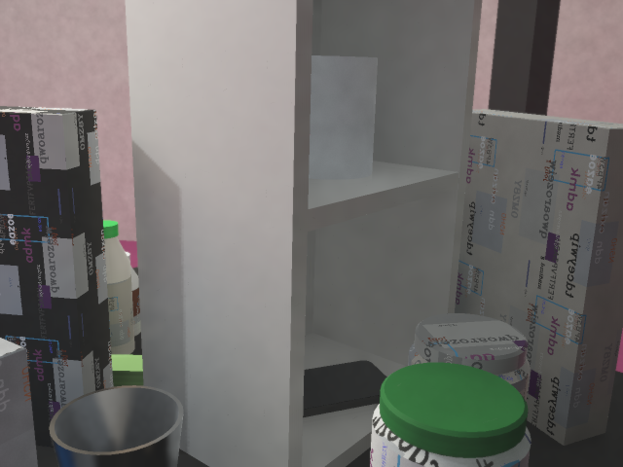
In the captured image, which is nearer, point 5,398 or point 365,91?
point 5,398

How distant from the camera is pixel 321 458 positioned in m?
0.506

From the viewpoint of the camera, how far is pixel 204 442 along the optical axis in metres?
0.515

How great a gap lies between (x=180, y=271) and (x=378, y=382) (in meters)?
0.235

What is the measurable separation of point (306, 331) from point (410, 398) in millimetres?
395

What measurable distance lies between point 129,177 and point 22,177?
11.912 ft

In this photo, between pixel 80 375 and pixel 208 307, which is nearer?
pixel 208 307

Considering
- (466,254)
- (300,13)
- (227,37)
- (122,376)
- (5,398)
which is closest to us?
(5,398)

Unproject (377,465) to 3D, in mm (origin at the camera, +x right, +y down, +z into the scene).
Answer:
(36, 127, 346)

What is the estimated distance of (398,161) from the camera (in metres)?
0.626

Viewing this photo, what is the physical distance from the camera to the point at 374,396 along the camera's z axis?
58.7 centimetres

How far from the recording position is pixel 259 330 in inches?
17.64

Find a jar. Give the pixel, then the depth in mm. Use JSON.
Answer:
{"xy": [449, 419], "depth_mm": 323}

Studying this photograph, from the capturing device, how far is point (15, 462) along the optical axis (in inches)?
12.97

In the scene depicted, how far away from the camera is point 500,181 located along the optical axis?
0.599m

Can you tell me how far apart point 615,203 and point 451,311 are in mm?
190

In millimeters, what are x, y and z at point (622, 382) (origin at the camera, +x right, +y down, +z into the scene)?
(333, 160, 675)

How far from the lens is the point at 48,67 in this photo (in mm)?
3865
